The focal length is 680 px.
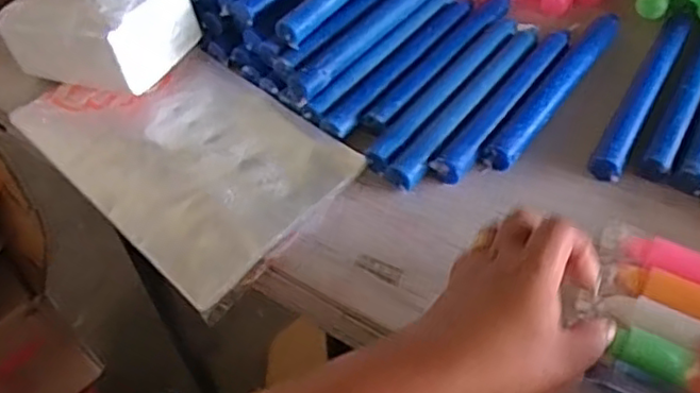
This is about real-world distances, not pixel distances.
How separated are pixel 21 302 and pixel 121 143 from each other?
314 millimetres

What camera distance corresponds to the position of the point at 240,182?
49.5 cm

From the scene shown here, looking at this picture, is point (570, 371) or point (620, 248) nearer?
point (570, 371)

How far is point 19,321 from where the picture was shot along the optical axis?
0.73 m

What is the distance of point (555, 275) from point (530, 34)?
287 millimetres

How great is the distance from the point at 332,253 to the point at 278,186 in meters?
0.07

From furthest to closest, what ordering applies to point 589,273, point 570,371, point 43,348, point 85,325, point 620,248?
point 85,325 → point 43,348 → point 620,248 → point 589,273 → point 570,371

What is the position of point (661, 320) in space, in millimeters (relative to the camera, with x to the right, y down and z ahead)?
(176, 70, 383)

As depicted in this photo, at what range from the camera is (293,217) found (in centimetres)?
47.1

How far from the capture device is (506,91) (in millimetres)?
517

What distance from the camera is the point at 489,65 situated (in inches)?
21.15

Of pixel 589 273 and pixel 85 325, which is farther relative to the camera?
pixel 85 325

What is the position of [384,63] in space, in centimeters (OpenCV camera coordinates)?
(2.8, -10.8, 54.7)

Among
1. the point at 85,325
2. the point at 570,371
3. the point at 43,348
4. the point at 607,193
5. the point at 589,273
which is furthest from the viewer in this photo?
the point at 85,325

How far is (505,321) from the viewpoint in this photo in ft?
1.06

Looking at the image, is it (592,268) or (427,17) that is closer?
(592,268)

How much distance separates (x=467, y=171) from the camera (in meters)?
0.48

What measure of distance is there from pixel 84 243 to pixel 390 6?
3.219 feet

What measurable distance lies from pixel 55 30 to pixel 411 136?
0.28 m

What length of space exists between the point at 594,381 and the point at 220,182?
282 mm

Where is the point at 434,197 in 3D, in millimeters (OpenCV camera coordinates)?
(60, 0, 476)

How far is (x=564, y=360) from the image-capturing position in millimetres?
328

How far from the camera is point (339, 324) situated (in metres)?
0.44
